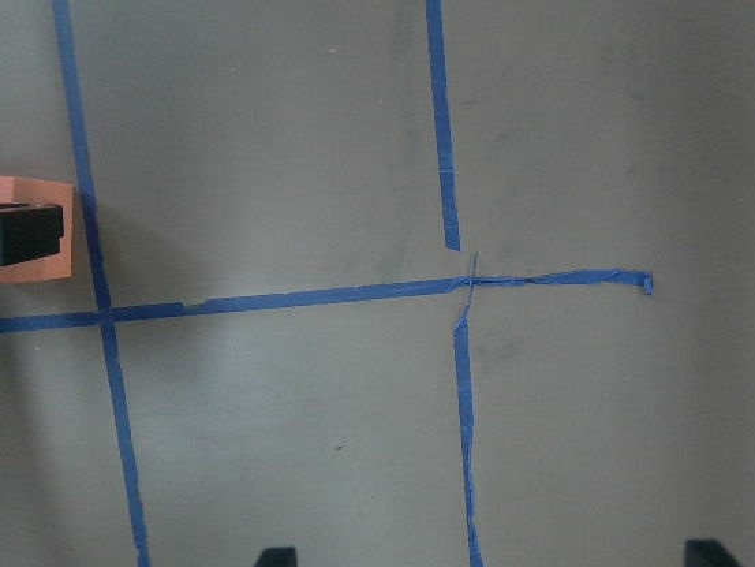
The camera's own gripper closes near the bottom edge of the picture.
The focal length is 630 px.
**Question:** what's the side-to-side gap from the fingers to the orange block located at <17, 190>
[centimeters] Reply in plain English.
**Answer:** Seen from the wrist camera, the orange block located at <17, 190> is offset from the fingertips by 26 cm to the left.

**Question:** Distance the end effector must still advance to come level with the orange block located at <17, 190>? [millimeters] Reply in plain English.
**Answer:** Along where the gripper points, the separation between its tips and the orange block located at <17, 190> is 216 mm.

